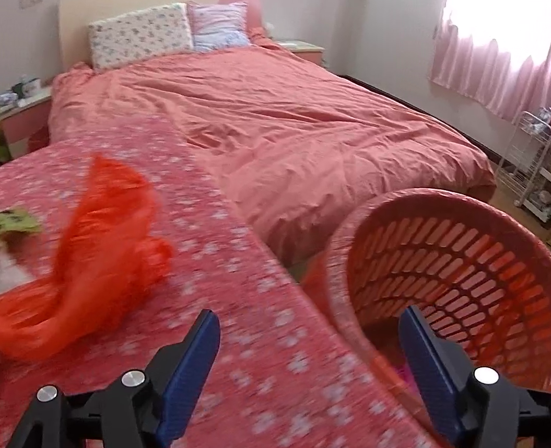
From the camera, the surface at column 101, row 18 is more distant than the surface at column 377, row 211 by 1.241m.
The surface at column 188, row 387 and the surface at column 129, row 103 differ in depth, and the closer of them is the surface at column 188, row 387.
As the crow flies, the surface at column 324, row 23 to the surface at column 377, row 211 is 2.937m.
The camera is separated from the surface at column 103, row 179 by 0.200m.
Of the surface at column 84, row 193 and the surface at column 324, row 23, the one nearer the lens is the surface at column 84, row 193.
